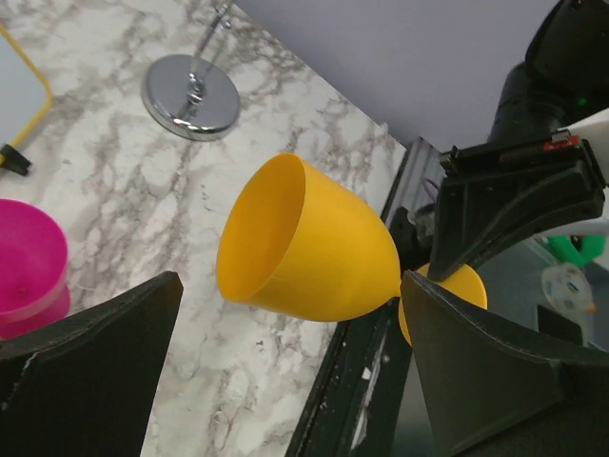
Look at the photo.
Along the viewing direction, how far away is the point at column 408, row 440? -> 21.2 inches.
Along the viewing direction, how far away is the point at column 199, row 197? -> 20.6 inches.
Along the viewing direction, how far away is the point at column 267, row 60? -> 27.2 inches.
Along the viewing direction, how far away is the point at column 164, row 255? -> 18.5 inches.
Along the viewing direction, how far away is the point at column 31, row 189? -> 16.7 inches.
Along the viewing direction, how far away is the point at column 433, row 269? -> 11.2 inches.
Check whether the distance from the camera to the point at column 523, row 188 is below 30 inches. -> Yes.
